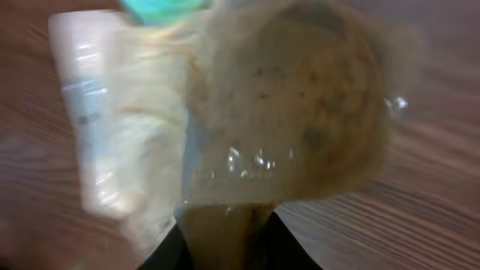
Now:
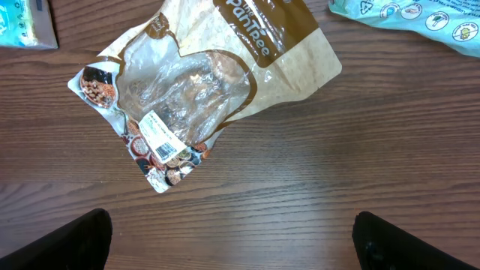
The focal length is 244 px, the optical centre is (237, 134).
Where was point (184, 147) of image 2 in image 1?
out of view
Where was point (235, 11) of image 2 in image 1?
out of view
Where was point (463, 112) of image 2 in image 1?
out of view
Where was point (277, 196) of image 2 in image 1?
out of view
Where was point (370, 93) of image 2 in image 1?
out of view
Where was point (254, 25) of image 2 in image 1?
out of view
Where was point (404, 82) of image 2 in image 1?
out of view
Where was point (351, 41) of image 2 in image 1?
out of view
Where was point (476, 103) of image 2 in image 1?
out of view
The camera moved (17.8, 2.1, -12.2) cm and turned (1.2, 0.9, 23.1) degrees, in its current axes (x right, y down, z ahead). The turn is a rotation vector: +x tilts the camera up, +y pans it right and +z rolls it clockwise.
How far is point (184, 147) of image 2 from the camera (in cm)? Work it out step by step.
Match in image 1: out of view, so can't triangulate
Estimated depth: about 23.9 cm
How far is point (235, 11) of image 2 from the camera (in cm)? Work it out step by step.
Match in image 1: out of view, so can't triangulate
Estimated depth: about 19.2 cm
